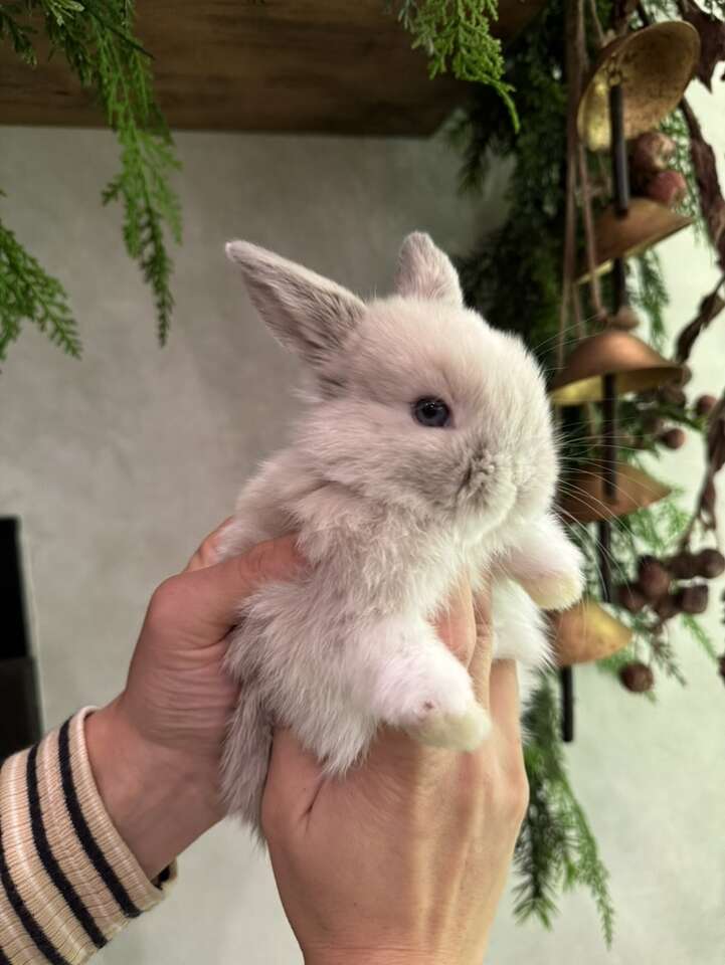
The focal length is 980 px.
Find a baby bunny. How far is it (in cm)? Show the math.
Position in the image: (390, 515)
Opposite edges: (342, 772), (430, 241)
Size in the image = √((430 - 342)² + (772 - 241)²) = 538 px
Actual size ≈ 16.5 cm
Depth = focal length · actual size / size in the image = 980 · 16.5 / 538 = 30.1 cm
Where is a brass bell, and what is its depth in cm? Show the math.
Position in the image: (640, 80)
Opposite edges: (580, 138), (692, 26)
Size in the image = √((692 - 580)² + (138 - 26)²) = 158 px
Actual size ≈ 5.7 cm
Depth = focal length · actual size / size in the image = 980 · 5.7 / 158 = 35.4 cm
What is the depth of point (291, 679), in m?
0.307
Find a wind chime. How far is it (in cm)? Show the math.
Position in the image: (615, 353)
Opposite edges: (565, 740), (641, 31)
Size in the image = √((641 - 565)² + (740 - 31)²) = 713 px
Actual size ≈ 25.9 cm
Depth = focal length · actual size / size in the image = 980 · 25.9 / 713 = 35.6 cm
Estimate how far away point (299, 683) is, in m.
0.305
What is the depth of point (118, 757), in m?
0.380
